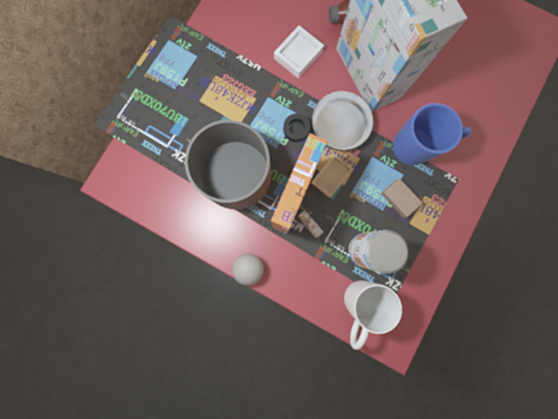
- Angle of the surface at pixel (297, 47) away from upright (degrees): 90
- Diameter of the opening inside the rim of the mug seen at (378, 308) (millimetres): 71
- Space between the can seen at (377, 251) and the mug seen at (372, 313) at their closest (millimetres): 20
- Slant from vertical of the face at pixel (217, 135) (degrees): 0
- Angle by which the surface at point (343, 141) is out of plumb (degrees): 90
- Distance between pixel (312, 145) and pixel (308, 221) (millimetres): 169
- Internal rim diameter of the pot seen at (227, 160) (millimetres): 130
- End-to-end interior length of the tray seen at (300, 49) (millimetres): 63
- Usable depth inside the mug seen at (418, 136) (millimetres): 88
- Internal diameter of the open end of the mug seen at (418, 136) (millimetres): 78
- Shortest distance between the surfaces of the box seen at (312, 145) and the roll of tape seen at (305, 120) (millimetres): 45
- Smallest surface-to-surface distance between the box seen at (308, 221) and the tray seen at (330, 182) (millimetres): 53
